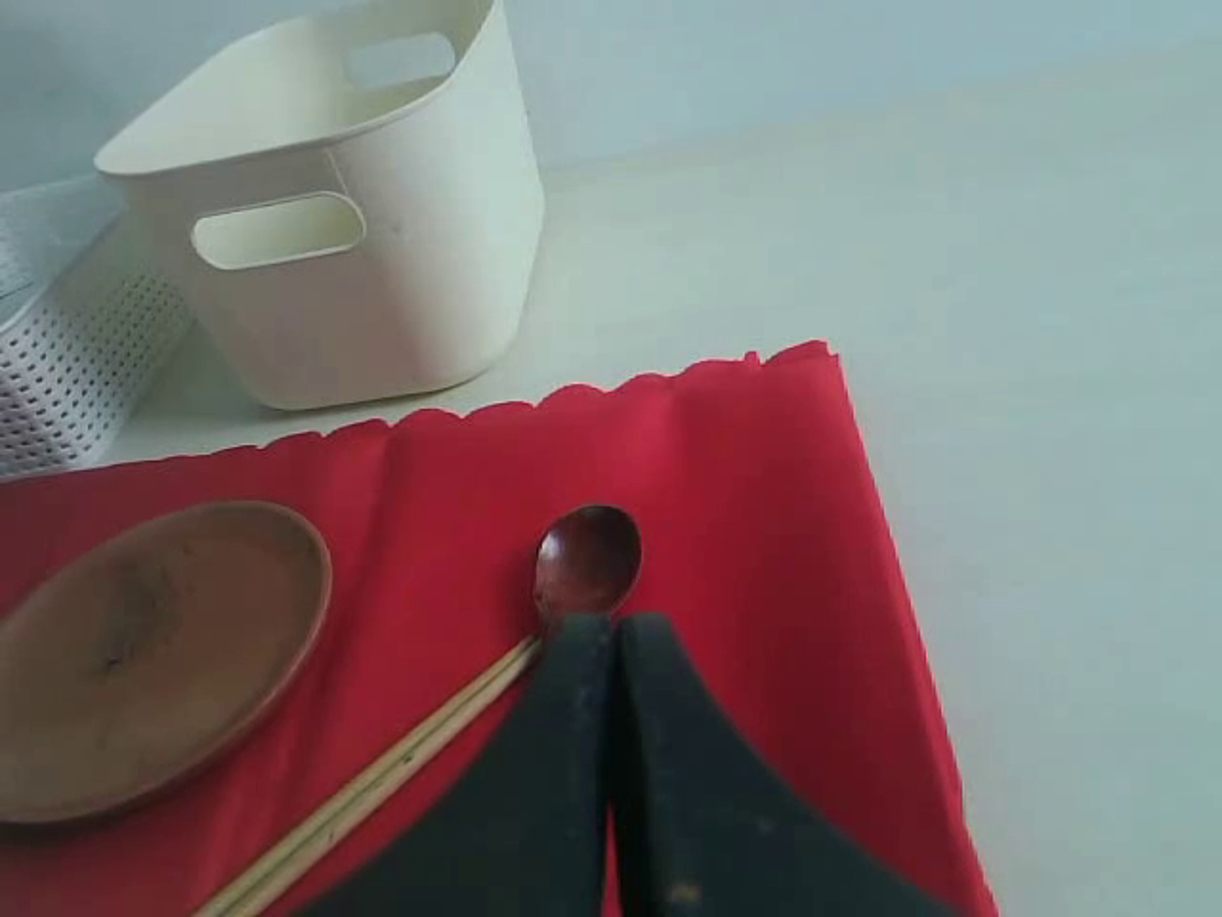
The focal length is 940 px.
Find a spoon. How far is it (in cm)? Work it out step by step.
Pixel: (590, 558)
Edges: (535, 568), (640, 568)
Size in the image = 640 - 535 = 105 px
Actual size: about 4.0 cm
Distance from the camera = focal length * actual size / size in the image = 940 * 4.0 / 105 = 35.8 cm
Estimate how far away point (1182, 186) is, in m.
0.48
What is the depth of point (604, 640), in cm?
10.6
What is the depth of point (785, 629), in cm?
31.3
